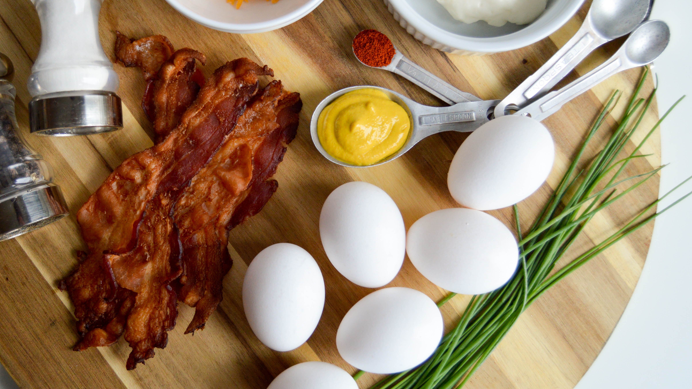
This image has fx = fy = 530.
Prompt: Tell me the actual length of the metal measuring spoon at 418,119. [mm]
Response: approx. 97 mm

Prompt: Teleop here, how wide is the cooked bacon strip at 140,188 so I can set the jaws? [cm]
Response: approx. 4 cm

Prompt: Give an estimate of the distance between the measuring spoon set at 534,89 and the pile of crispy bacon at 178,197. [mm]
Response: approx. 200 mm

